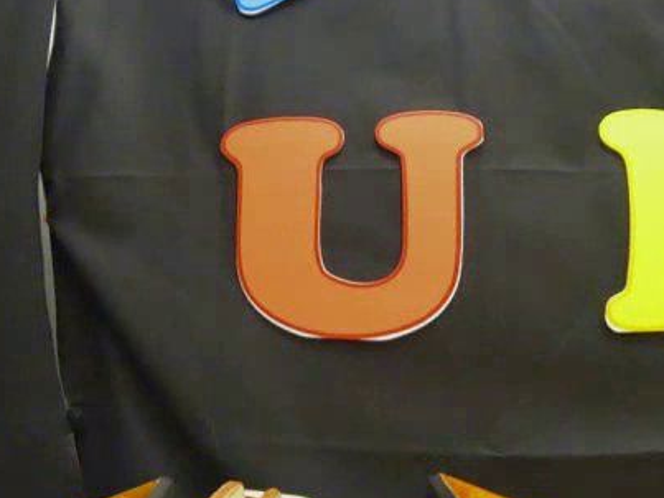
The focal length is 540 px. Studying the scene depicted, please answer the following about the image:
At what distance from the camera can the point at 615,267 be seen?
0.514 metres

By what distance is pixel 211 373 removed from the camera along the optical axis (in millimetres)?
592

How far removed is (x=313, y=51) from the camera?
59.9 cm

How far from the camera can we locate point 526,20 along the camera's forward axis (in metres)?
0.548

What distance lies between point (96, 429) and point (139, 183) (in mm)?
377

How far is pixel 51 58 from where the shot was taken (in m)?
0.657

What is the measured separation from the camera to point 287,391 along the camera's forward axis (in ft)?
1.897

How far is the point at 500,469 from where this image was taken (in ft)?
1.716

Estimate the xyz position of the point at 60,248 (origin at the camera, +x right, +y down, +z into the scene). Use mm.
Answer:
(-363, -5, 637)

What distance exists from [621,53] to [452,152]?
0.863 feet

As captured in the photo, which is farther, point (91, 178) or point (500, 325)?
point (91, 178)

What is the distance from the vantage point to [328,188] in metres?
0.586

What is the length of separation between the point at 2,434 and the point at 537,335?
0.661 meters

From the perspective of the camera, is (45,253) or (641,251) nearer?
(641,251)

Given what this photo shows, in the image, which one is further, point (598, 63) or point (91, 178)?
point (91, 178)

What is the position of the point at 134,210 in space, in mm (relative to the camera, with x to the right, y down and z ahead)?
(-247, -57, 625)

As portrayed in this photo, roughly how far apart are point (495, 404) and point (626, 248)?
24.4cm

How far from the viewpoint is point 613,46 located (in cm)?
52.3

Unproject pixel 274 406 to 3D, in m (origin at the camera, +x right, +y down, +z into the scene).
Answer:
(-0.067, 0.206, 0.580)

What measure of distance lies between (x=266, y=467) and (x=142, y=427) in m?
0.172

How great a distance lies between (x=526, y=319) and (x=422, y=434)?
0.605 ft
